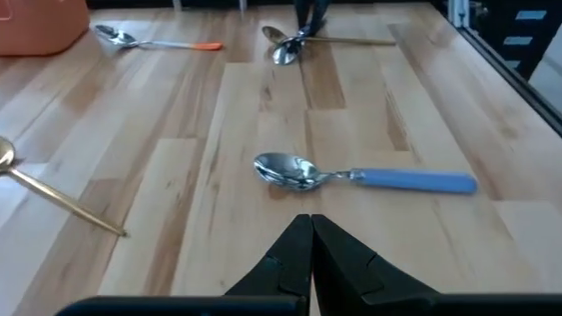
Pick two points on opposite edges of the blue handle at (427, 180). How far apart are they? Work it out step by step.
True span ≈ 9.4 cm
Edge pixels: (351, 176), (477, 183)
Apparent span = sqrt((477 - 351)^2 + (183 - 176)^2) = 126 px
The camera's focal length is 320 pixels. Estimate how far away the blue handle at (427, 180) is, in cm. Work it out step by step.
Distance = focal length * true span / apparent span = 320 * 9.4 / 126 = 23.9 cm
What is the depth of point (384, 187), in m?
0.25
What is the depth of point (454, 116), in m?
0.31
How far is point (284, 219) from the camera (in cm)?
22.9
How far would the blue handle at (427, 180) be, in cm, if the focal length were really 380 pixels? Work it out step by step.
Distance = focal length * true span / apparent span = 380 * 9.4 / 126 = 28.3 cm
